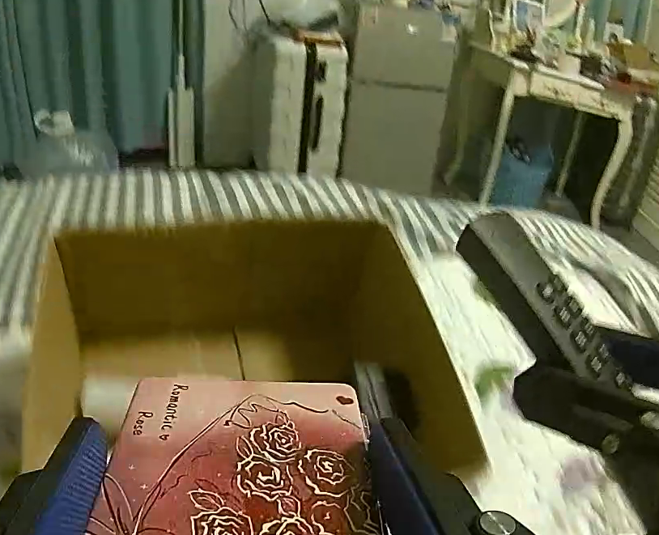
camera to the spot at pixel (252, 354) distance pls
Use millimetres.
360 mm.
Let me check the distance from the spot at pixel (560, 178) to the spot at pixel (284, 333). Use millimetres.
2472 mm.
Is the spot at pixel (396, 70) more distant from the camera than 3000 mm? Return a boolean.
False
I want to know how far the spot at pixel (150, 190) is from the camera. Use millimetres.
486 mm.
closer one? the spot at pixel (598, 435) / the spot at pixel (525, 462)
The spot at pixel (598, 435).
